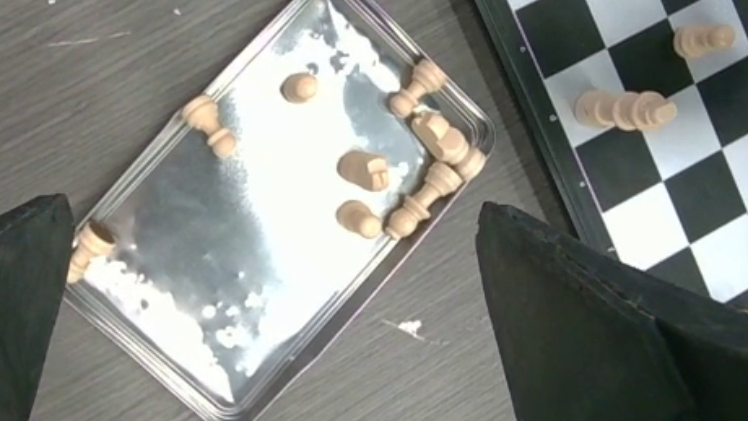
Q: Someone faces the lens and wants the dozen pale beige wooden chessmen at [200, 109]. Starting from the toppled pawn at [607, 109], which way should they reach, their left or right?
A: right
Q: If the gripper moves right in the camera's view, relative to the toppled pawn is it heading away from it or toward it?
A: toward it
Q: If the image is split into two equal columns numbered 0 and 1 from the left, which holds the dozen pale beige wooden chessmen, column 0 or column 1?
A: column 0
